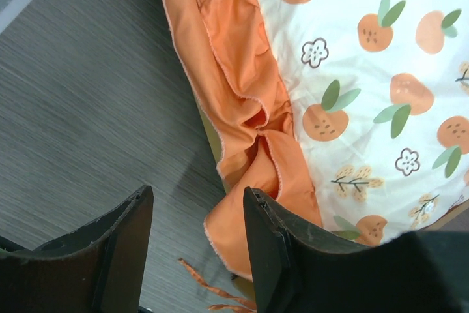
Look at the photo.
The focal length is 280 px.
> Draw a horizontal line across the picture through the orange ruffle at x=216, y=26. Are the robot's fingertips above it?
no
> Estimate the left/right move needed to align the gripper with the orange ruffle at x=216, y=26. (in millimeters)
right: 11 millimeters
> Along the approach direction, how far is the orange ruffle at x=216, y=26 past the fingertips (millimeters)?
164 millimeters
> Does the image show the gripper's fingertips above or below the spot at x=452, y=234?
above
